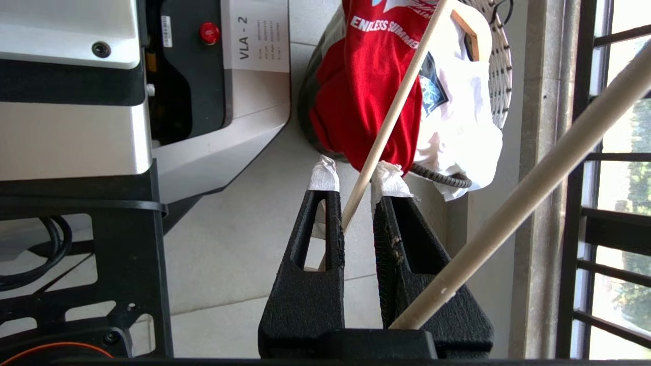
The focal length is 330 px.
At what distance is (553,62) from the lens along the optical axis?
2.444 ft

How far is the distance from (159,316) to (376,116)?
1.086 feet

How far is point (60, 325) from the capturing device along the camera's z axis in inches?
9.23

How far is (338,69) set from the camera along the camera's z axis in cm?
46.8

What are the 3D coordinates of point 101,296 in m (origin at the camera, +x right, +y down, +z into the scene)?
(-0.170, 0.085, 0.248)

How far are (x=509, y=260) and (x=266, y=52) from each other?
29.26 inches

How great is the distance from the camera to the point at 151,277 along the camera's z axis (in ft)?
0.860

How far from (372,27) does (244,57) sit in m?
0.187

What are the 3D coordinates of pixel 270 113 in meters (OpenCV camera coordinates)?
(-0.085, -0.109, 0.506)

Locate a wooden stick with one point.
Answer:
[391,116]

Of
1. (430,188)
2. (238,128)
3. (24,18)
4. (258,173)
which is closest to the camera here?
(24,18)

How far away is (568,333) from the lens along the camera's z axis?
772 millimetres

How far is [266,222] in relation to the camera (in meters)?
0.756

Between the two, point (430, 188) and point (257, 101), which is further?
point (430, 188)

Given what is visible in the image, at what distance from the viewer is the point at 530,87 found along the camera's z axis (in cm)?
75.7

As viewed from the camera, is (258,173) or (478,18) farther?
(258,173)

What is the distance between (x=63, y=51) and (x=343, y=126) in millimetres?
324

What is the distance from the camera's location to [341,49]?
46.0 cm
